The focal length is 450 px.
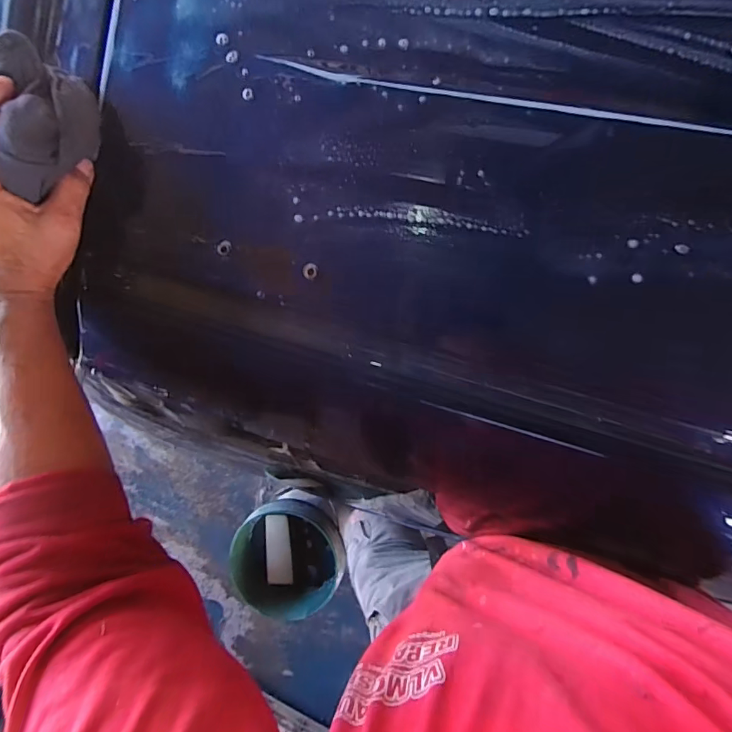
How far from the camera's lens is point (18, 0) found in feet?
1.277

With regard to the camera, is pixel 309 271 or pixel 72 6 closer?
pixel 309 271

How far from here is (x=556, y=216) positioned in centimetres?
31.7

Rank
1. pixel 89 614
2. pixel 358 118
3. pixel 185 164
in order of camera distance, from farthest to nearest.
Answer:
1. pixel 185 164
2. pixel 358 118
3. pixel 89 614

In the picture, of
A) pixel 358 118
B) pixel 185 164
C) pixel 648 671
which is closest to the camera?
pixel 648 671

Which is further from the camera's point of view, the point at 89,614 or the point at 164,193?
the point at 164,193

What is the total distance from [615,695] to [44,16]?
2.099ft

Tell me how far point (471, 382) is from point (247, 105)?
28.3 cm

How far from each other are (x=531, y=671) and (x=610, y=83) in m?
0.373

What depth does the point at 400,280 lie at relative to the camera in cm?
35.0

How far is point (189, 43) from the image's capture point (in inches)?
14.31

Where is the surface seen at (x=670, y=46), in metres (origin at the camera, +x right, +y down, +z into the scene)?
(0.205, -0.214, 0.301)

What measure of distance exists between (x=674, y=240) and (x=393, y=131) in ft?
0.691

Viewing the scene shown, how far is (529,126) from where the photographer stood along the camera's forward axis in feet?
1.032

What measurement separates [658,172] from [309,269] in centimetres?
25.2

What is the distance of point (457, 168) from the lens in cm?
32.6

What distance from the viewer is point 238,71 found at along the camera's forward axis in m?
0.353

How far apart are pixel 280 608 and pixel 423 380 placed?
1.215 metres

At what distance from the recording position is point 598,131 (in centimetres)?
30.7

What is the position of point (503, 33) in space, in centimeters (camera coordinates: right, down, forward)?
(9.8, -23.7, 31.9)

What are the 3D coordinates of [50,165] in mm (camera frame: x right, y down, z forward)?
(-237, -151, 337)

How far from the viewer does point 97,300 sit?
431 mm

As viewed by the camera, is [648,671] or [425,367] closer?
[648,671]
